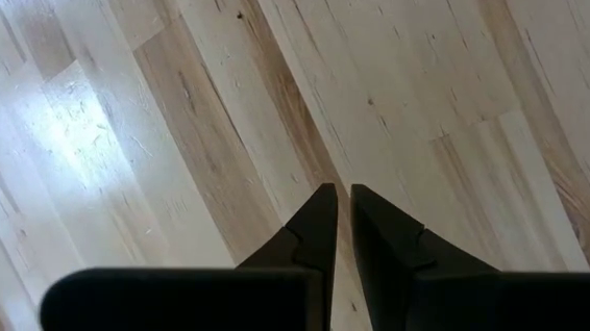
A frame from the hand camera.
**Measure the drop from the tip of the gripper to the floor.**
2.6 inches

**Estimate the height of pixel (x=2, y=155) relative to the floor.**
0.0 inches

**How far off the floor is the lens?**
6.5 inches

